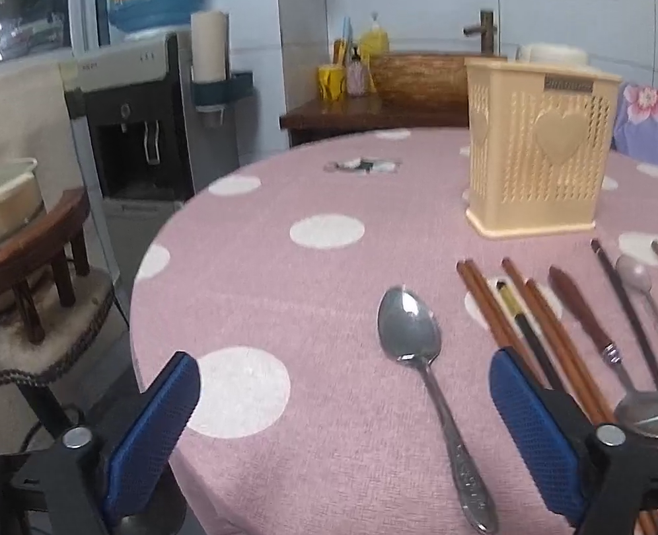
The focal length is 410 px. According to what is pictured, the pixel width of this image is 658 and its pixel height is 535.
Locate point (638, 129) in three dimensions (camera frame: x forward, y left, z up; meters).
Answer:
(0.689, -0.709, 0.306)

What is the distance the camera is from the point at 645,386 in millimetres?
174

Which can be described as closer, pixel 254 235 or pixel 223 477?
pixel 223 477

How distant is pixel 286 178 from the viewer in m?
0.519

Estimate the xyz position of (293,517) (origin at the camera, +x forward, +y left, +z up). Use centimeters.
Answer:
(14.7, 1.6, -10.5)

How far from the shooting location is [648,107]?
0.671 metres

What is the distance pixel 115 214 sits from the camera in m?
0.996

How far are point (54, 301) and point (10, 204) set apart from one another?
0.149m

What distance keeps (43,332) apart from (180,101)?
610 mm

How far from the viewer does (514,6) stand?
1006 mm

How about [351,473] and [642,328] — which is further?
[642,328]

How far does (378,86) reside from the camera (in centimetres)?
98.3

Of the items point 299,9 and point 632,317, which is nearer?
point 632,317

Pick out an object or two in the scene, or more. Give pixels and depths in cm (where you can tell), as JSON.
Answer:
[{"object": "water dispenser", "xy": [146, 116]}, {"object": "steel spoon", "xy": [430, 387], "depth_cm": 20.4}]

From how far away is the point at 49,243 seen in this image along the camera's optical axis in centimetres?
39.6

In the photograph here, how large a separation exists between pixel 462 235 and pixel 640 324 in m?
0.179

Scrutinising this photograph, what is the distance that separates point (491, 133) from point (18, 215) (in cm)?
57.7

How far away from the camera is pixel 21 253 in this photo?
13.88 inches
